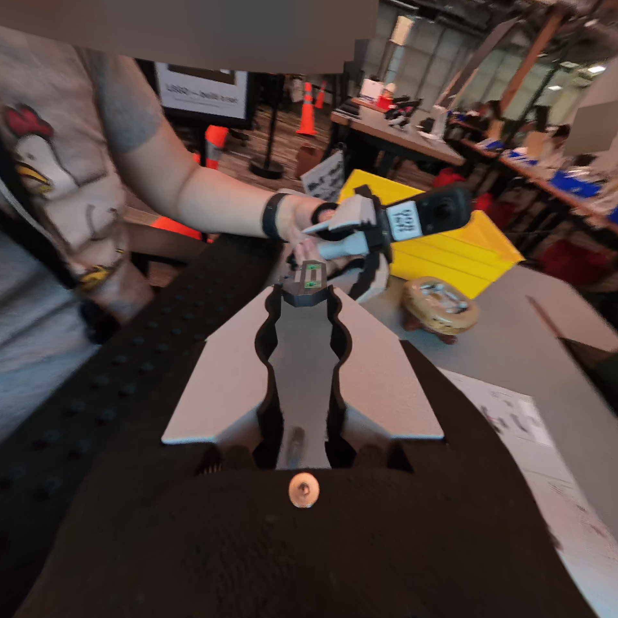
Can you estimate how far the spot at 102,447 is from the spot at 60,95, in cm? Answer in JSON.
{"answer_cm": 27.1}
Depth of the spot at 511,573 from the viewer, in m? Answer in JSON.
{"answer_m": 0.040}
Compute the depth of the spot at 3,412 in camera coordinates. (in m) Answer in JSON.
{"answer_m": 0.202}
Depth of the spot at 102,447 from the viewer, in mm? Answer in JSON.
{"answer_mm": 170}
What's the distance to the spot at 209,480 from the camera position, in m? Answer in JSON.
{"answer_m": 0.052}
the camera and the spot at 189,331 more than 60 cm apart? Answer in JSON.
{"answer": false}
